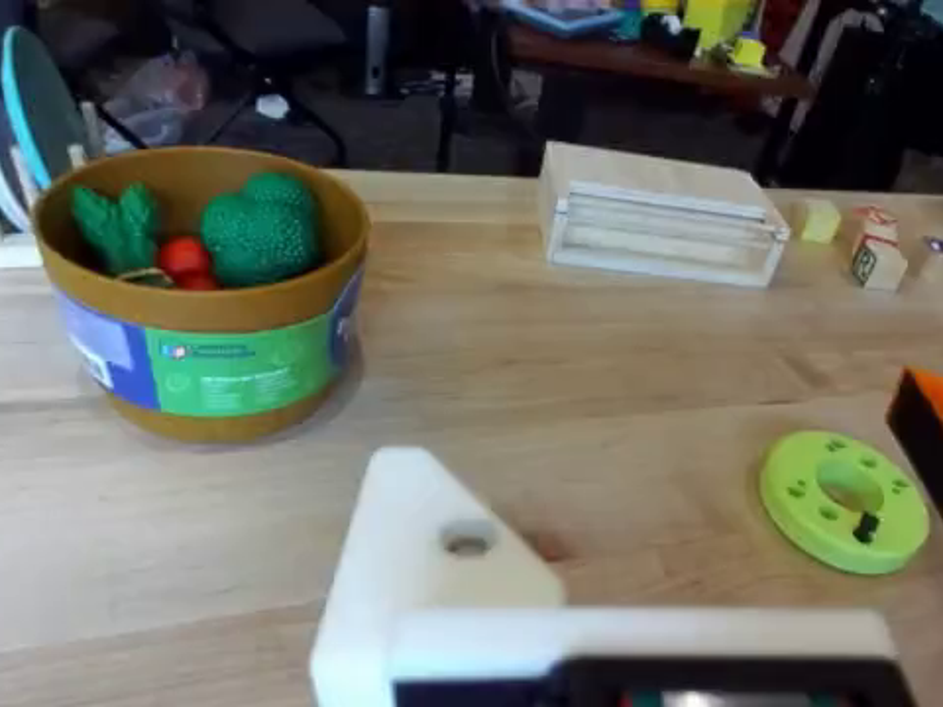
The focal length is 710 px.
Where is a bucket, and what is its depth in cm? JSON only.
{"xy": [219, 364], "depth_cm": 30.9}
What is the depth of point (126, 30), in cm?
237.6
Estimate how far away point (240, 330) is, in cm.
30.0
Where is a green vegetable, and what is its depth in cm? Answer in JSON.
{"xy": [258, 232], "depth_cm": 34.4}
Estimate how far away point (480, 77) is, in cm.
296.8
